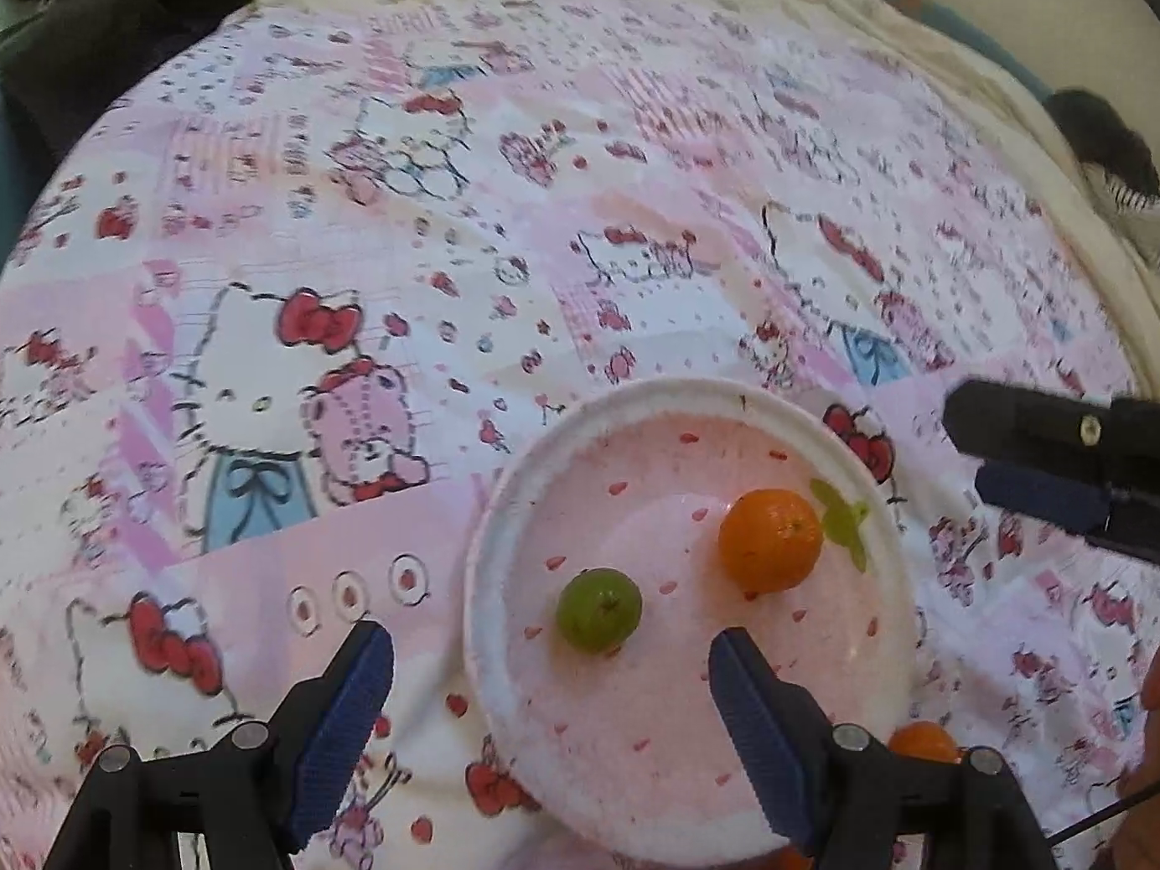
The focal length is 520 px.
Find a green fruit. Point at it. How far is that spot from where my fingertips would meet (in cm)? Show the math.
Where the fingertips would meet: pixel (547, 632), depth ≈ 13.1 cm
Green fruit: pixel (598, 612), depth ≈ 17.7 cm
Forward = object depth - fingertip depth = 17.7 - 13.1 = 4.6 cm
Right of the fingertips ≈ 1.8 cm
Down from the fingertips ≈ 0.5 cm
Straight-line distance = √(forward² + right² + down²) = √(4.6² + 1.8² + 0.5²) = 5.0 cm
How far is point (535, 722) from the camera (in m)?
0.17
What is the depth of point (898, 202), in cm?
30.8
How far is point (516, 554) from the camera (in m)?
0.19
